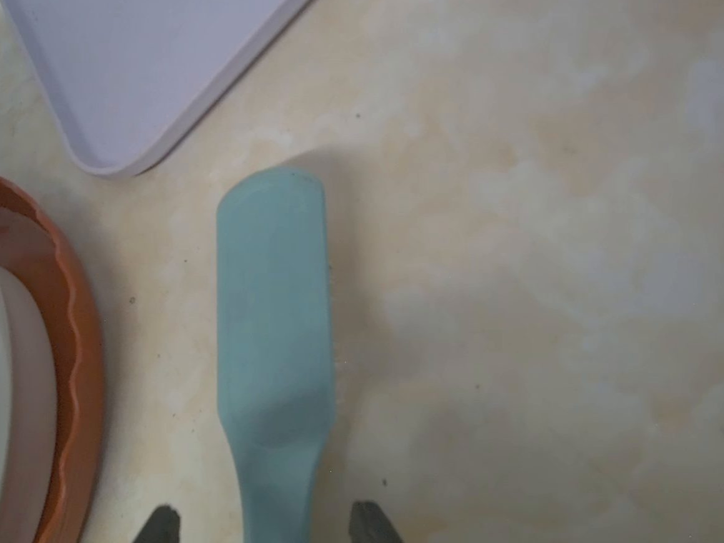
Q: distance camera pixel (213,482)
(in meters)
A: roughly 0.12 m
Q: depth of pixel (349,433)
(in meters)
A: roughly 0.12 m
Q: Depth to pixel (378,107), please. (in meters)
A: roughly 0.14 m
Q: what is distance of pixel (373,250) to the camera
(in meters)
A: roughly 0.13 m
